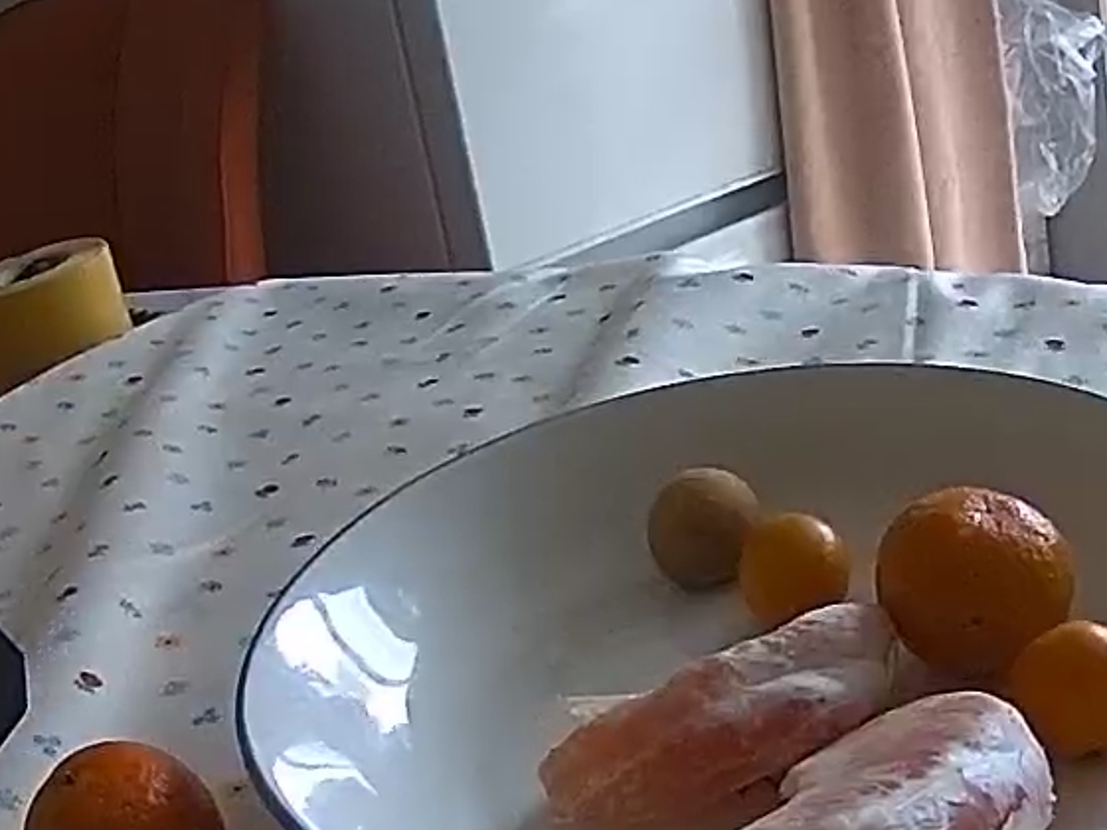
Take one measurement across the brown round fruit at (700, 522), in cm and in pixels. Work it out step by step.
Physical span ≈ 2.9 cm
Edge pixels: (675, 583), (723, 470)
Span in pixels = √((723 - 675)² + (583 - 470)²) = 123 px
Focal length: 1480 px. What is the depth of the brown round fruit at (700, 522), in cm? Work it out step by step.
Distance = focal length · physical span / span in pixels = 1480 · 2.9 / 123 = 34.9 cm
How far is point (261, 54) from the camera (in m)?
1.200
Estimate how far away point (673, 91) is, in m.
1.191
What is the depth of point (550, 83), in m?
1.109
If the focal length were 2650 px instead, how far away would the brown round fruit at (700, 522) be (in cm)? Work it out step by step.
Distance = focal length · physical span / span in pixels = 2650 · 2.9 / 123 = 62.5 cm
